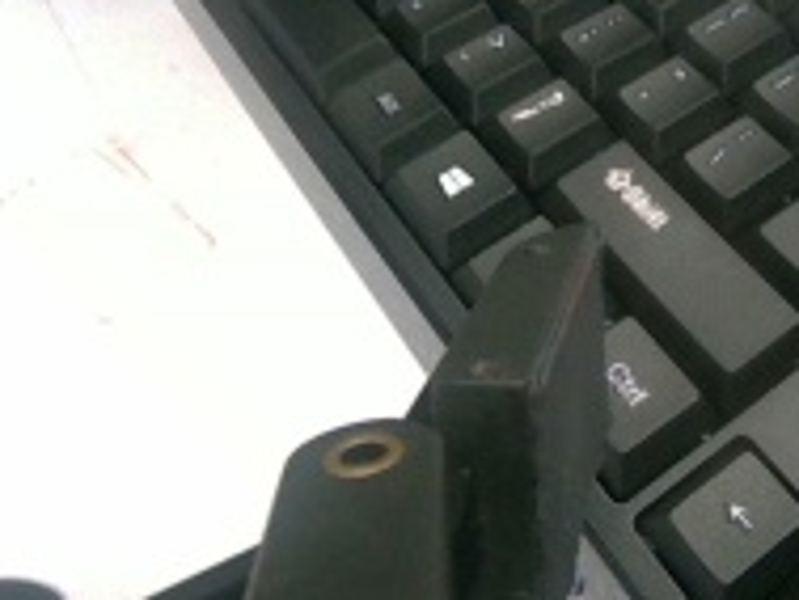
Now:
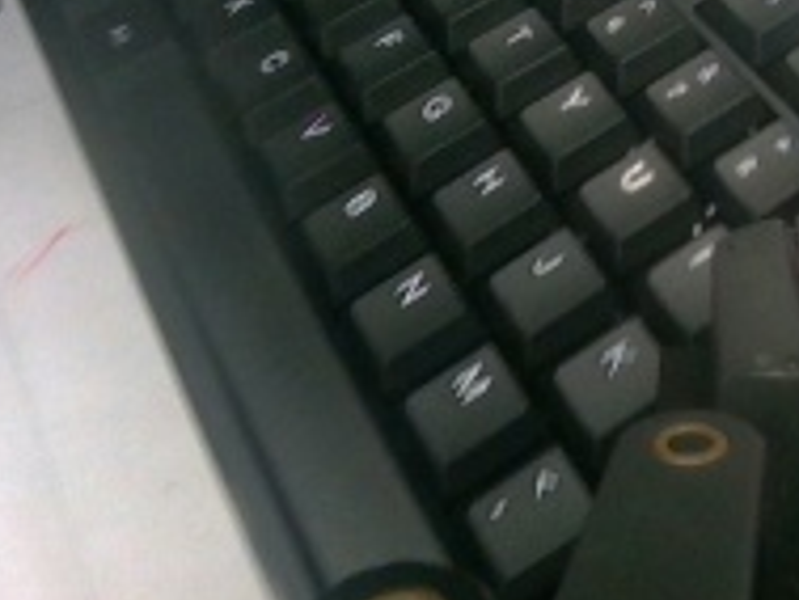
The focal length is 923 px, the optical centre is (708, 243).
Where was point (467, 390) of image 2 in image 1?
out of view
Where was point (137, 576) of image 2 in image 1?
[149, 114]
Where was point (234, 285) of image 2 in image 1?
out of view
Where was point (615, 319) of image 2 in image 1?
out of view
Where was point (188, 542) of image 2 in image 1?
[188, 95]
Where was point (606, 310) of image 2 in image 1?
out of view
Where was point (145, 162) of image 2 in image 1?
out of view
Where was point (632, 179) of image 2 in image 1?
out of view
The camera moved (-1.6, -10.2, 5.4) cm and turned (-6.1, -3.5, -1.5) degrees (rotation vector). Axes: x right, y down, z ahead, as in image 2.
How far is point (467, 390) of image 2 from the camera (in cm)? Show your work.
Match in image 1: out of view, so can't triangulate
Depth ≈ 13.0 cm
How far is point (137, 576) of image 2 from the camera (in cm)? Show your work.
Match in image 1: (149, 114)
Lens distortion: small
With the camera's turn undone = (149, 114) rotated by (6.1, 3.5, 1.5) degrees = (217, 4)
Parallax in y = 4 − 576 = -572 px
Pixels from centre = 4 − 243 = -239 px
Depth = (focal length × move down − pixels from centre × move ahead) ÷ parallax = (923 × (-10.2) − (-239) × 5.4) ÷ (-572) = (-9414.6 − (-1290.6)) ÷ (-572) = -8124 ÷ (-572) = 14.2 cm
